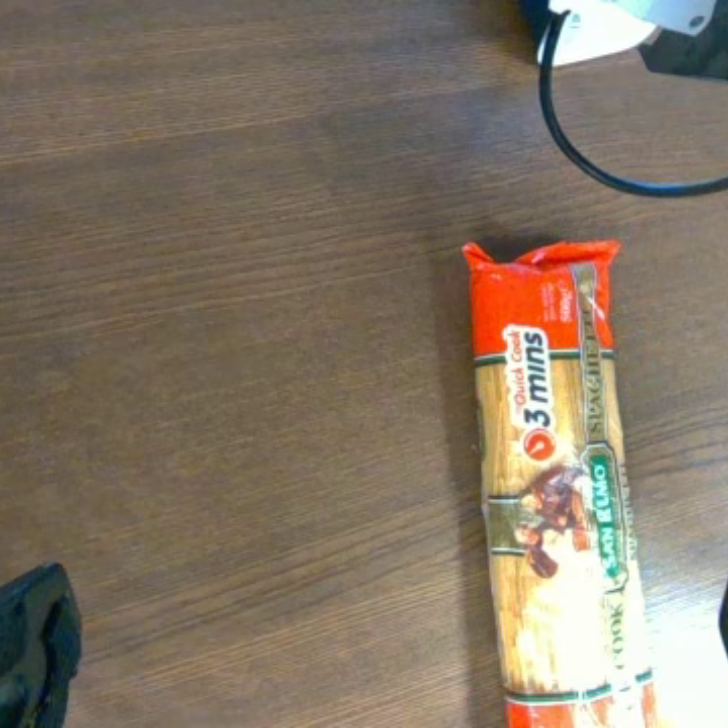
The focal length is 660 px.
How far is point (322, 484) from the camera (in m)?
0.367
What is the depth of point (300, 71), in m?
0.401
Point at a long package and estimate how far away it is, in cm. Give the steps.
Location: (557, 506)
Edge pixels: (484, 491), (625, 480)
Apparent size = √((625 - 484)² + (491 - 480)²) = 141 px
Physical size ≈ 7.8 cm
Depth = focal length × physical size / apparent size = 660 × 7.8 / 141 = 36.5 cm
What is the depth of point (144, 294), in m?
0.364
